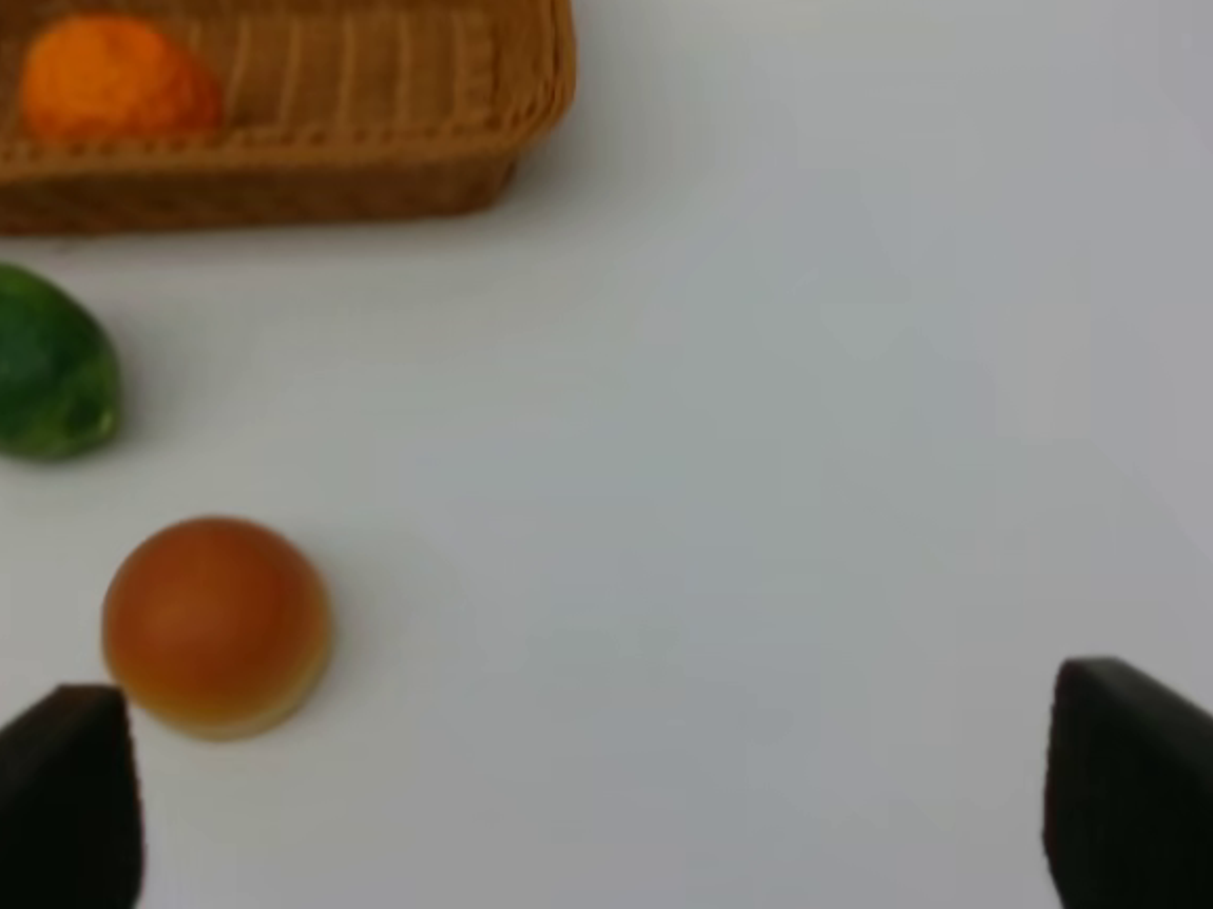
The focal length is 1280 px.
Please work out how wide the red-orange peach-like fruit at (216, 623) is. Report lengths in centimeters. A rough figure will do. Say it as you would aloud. seven centimetres
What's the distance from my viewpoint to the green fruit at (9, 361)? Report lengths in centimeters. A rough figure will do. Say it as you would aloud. forty-two centimetres
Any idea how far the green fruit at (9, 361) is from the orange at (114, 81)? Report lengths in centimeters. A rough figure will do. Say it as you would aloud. twelve centimetres
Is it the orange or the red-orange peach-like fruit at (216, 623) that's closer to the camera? the red-orange peach-like fruit
